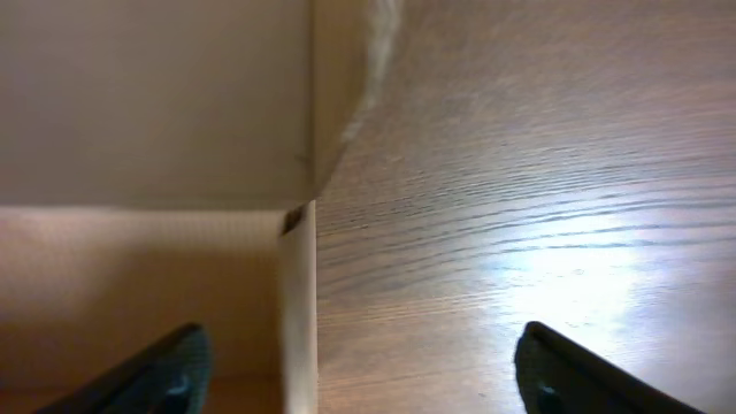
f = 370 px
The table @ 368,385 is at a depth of 211 mm.
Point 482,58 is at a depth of 153 mm.
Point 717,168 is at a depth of 182 mm.
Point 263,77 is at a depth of 148 mm.
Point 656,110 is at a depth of 168 mm.
